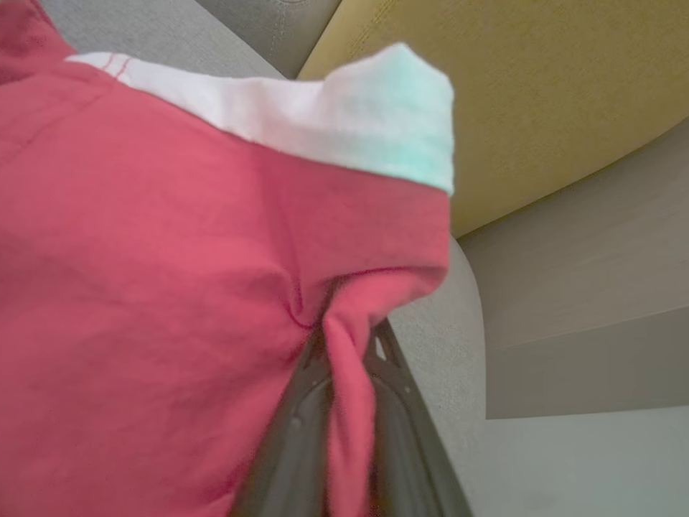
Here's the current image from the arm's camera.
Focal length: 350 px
depth of pixel [544, 291]
Answer:
about 38.7 centimeters
Please report the distance between the lens and pixel [579, 247].
Answer:
about 38.1 centimeters
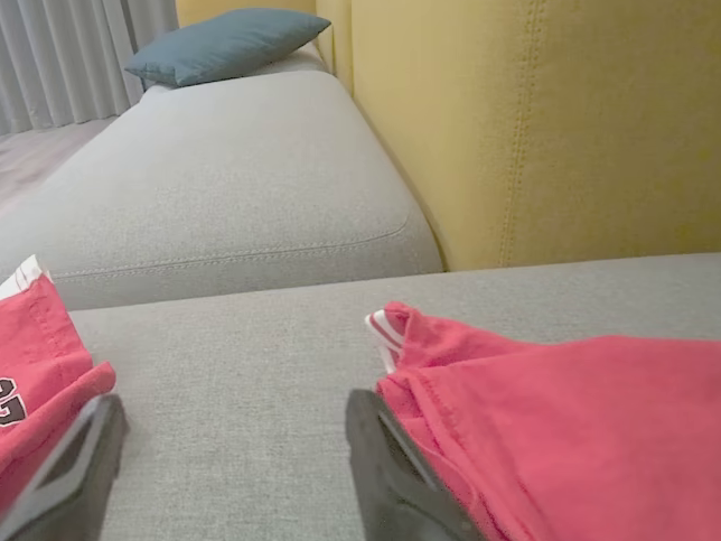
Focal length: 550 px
depth of the yellow backrest at [607, 87]
Answer:
about 46.4 centimeters
Please report the distance between the lens and pixel [521, 464].
Answer:
about 17.3 centimeters
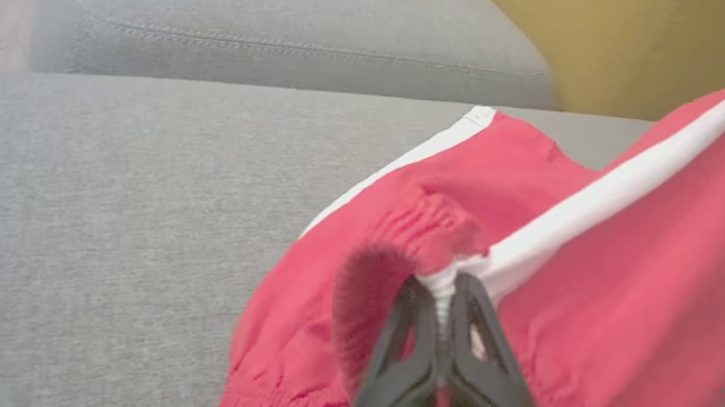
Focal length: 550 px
depth of pixel [106, 207]
Answer:
about 25.4 centimeters
Please report the distance between the lens and pixel [196, 263].
Answer:
about 23.6 centimeters
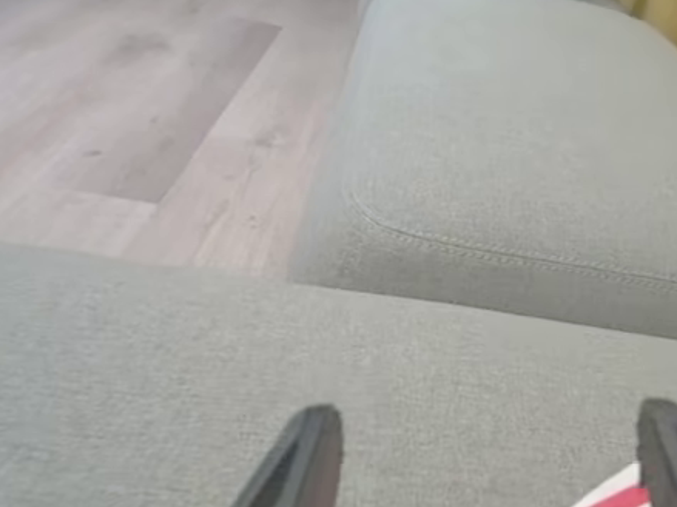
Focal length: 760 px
depth of pixel [551, 379]
Answer:
about 34.2 centimeters
Please report the distance between the lens and pixel [208, 484].
Answer:
about 26.3 centimeters
